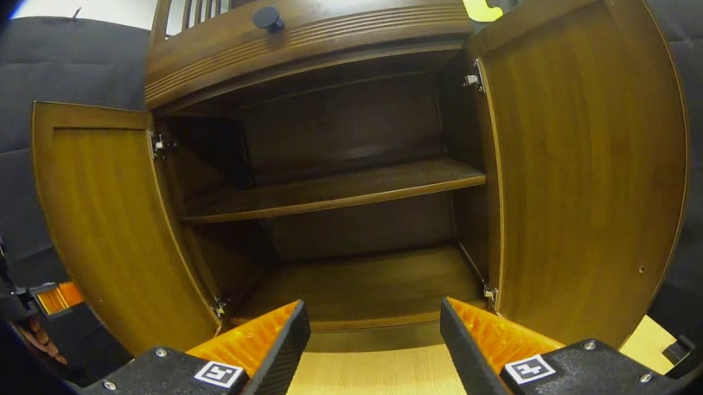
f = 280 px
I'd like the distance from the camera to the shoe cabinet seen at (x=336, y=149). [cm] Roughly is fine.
73 cm or so.

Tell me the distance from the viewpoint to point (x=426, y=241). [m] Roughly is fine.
Somewhere near 0.78 m.

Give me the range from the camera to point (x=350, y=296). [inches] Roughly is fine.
Looks like 23 in.

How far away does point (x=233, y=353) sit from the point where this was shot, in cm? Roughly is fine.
Approximately 9 cm.

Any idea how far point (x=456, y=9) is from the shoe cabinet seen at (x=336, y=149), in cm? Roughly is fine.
I get 51 cm.

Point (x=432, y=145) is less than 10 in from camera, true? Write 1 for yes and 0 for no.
0

